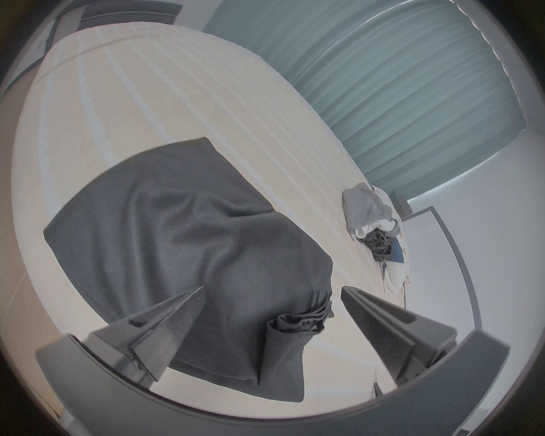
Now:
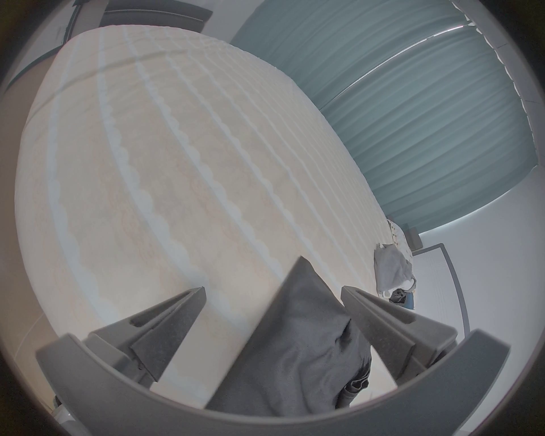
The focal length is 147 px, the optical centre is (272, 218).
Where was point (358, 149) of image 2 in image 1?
[336, 117]
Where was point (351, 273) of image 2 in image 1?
[294, 188]
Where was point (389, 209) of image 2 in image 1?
[374, 177]
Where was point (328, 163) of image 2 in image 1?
[279, 106]
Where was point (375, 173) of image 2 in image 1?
[355, 140]
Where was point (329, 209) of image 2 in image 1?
[266, 129]
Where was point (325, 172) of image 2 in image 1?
[270, 109]
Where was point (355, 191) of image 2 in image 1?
[319, 140]
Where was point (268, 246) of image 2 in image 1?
[165, 126]
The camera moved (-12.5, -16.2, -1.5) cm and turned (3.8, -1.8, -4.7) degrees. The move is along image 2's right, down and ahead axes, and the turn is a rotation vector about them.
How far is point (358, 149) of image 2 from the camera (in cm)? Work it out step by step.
In image 1: (336, 117)
Lens distortion: too large to triangulate
Estimated depth ≈ 123.5 cm
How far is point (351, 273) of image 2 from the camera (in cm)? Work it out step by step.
In image 1: (294, 188)
Lens distortion: too large to triangulate
Estimated depth ≈ 30.0 cm
